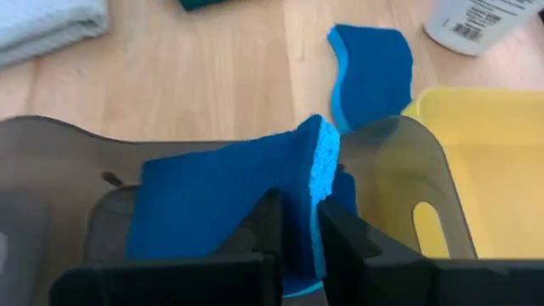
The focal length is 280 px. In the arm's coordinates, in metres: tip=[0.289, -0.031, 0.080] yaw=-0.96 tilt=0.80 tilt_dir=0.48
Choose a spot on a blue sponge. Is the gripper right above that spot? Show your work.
Blue sponge: at (254, 191)
Going straight down, the gripper lands at: (299, 202)
Gap right in the image ≈ -0.018 m
Gap up in the image ≈ 0.004 m
Image right, in the arm's axes = (cos(yaw), sin(yaw)) = (cos(-0.96), sin(-0.96)) = (0.574, -0.819)
Image up, in the arm's axes = (-sin(yaw), cos(yaw)) = (0.819, 0.574)
Move = gap right × image right + gap up × image up = -0.018 × (0.574, -0.819) + 0.004 × (0.819, 0.574) = (-0.007, 0.017) m
Target = tip + move = (0.289, -0.031) + (-0.007, 0.017) = (0.282, -0.014) m
Distance to move = √((-0.007)² + 0.017²) = 0.018 m
Lined up (within 0.02 m)? 0.018 < 0.02, so yes
